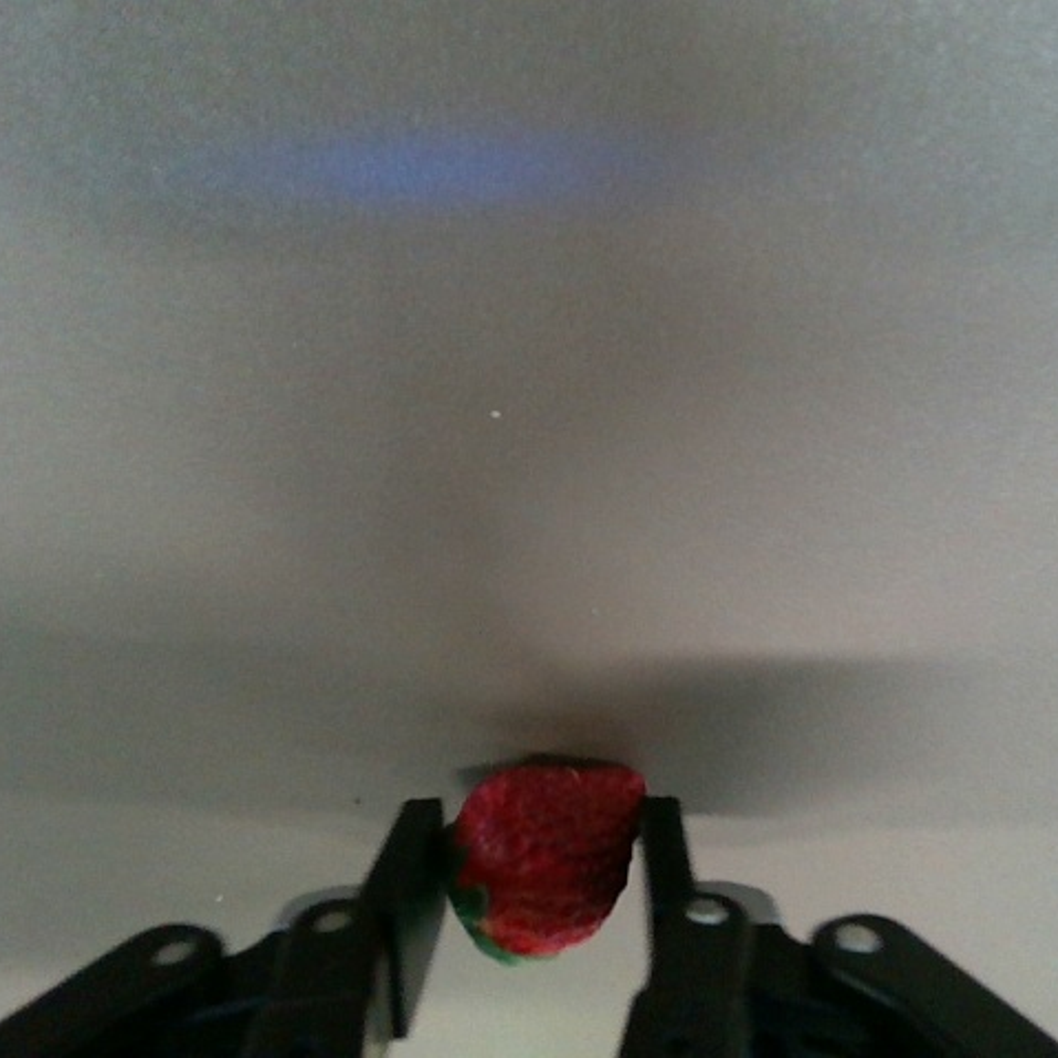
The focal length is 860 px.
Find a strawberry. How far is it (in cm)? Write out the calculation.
Location: (544, 831)
Opposite edges: (536, 957), (550, 761)
Apparent size = √((550 − 536)² + (957 − 761)²) = 196 px
Actual size ≈ 3.2 cm
Distance = focal length × actual size / apparent size = 860 × 3.2 / 196 = 14.0 cm
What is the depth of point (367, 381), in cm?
11.8
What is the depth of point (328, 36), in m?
0.094
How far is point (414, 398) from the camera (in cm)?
11.9
